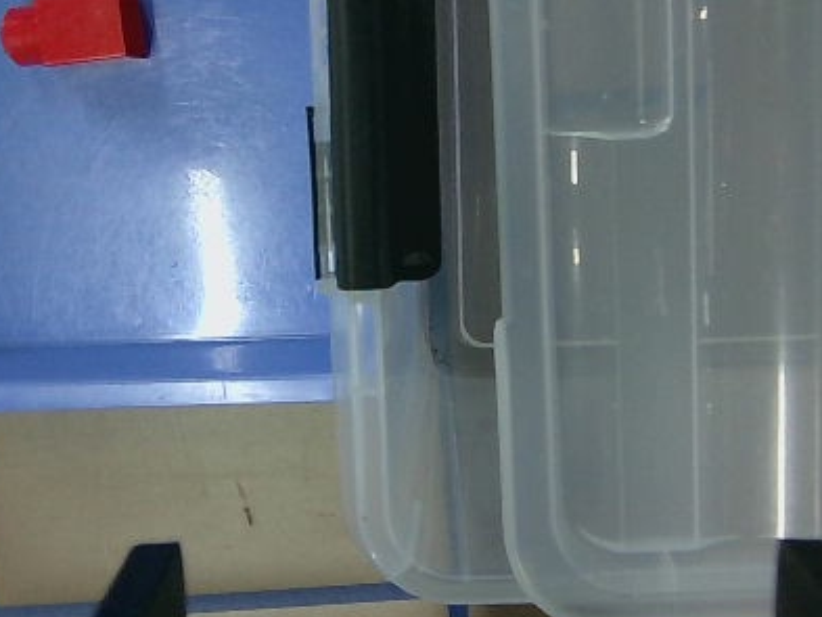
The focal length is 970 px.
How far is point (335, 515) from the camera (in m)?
0.480
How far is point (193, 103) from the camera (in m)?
0.457
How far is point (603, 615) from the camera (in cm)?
29.7
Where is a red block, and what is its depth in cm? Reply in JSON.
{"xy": [78, 26], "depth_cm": 42.3}
